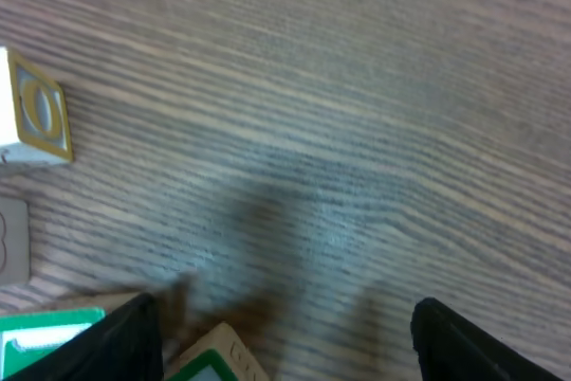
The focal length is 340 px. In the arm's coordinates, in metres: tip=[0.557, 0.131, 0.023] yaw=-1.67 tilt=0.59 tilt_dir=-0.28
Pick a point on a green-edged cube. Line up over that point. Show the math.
Green-edged cube: at (212, 364)
Where the gripper would land: (285, 298)
Offset right in the picture ~ -0.022 m
Offset up in the picture ~ -0.011 m
Picture right, in the arm's axes = (cos(yaw), sin(yaw)) = (cos(-1.67), sin(-1.67)) = (-0.099, -0.995)
Picture up, in the arm's axes = (-sin(yaw), cos(yaw)) = (0.995, -0.099)
Move = offset right * picture right + offset up * picture up = -0.022 * (-0.099, -0.995) + (-0.011) * (0.995, -0.099) = (-0.009, 0.023) m
New position = tip + move = (0.557, 0.131) + (-0.009, 0.023) = (0.548, 0.154) m
Distance to move = sqrt((-0.009)**2 + 0.023**2) = 0.025 m
Lined up to begin with (within 0.02 m)? 0.025 >= 0.02, so no
